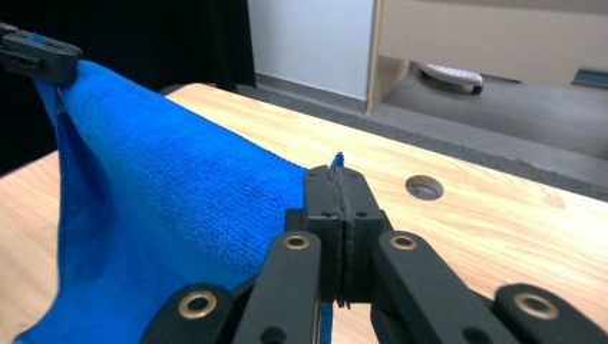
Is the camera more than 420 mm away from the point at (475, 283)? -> No
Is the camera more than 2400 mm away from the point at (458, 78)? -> No
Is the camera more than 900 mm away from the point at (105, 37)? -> Yes
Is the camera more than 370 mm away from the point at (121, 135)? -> No
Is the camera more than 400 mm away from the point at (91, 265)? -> No
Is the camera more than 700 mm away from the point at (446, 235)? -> No
